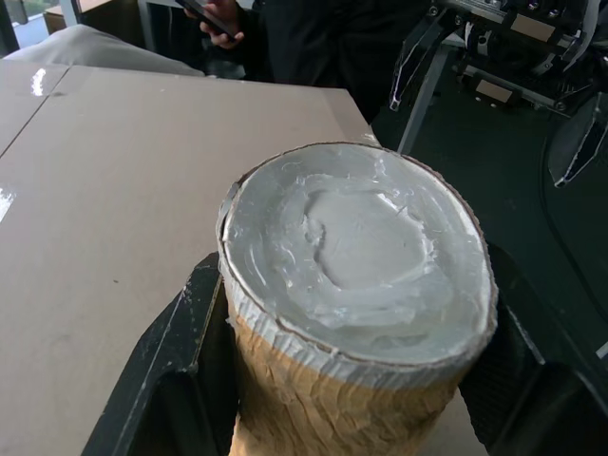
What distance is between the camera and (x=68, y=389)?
0.650 ft

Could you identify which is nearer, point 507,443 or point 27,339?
point 507,443

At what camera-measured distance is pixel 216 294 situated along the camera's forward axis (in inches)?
2.82

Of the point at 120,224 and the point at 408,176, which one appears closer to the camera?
the point at 408,176

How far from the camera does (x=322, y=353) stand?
0.177 feet

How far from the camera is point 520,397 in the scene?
60mm

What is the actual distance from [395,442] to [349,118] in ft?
1.585

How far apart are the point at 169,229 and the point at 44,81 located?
31.6 cm

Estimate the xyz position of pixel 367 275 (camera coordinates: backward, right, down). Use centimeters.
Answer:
(-6.4, 1.1, 0.8)

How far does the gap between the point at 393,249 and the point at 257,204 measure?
26mm

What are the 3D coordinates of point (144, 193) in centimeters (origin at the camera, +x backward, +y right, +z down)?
(-32.6, -13.7, -3.1)

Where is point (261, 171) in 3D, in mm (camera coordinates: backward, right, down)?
(-73, -8, -11)

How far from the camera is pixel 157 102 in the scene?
45.6 centimetres

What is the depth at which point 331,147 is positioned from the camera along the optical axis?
79 millimetres

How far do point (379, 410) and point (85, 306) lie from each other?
23.3 centimetres

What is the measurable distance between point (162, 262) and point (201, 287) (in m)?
0.216

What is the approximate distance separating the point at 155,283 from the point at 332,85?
1.974ft

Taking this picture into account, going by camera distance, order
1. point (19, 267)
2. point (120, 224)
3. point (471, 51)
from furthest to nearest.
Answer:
1. point (120, 224)
2. point (19, 267)
3. point (471, 51)

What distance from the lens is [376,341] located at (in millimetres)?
56

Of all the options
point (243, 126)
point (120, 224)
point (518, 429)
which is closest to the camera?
point (518, 429)

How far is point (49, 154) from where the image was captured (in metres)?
0.349

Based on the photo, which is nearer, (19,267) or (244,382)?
(244,382)

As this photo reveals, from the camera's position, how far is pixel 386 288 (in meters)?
0.063
